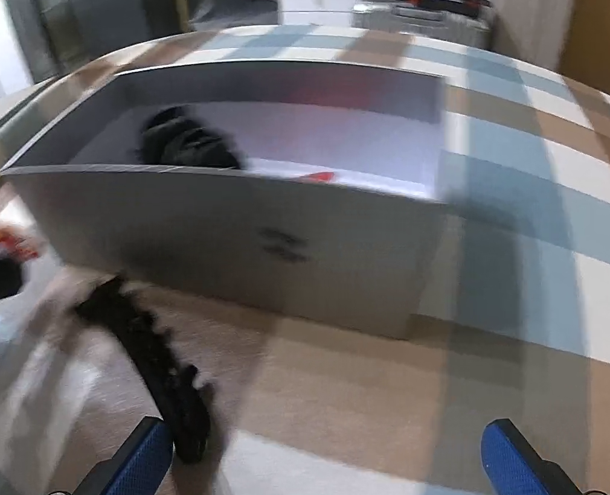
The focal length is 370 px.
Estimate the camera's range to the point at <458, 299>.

142 millimeters or so.

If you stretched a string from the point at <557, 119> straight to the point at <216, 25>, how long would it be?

It comes to 1769 millimeters.

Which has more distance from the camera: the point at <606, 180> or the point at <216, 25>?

The more distant is the point at <216, 25>.

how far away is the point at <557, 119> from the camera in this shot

I'd estimate 264 millimeters.

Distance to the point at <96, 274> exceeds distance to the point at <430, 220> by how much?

The point at <96, 274> is farther by 77 millimeters.

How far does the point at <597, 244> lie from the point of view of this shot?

Somewhere near 160 millimeters.

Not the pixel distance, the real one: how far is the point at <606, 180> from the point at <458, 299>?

I'd say 184 millimeters.

